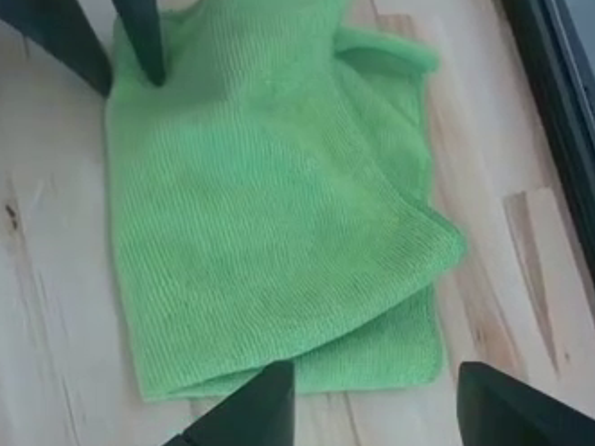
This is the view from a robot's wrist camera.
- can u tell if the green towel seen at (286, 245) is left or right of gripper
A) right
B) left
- B
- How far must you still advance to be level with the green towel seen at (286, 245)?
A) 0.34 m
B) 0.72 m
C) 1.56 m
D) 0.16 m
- D
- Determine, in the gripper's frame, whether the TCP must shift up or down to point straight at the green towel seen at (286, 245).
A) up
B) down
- B
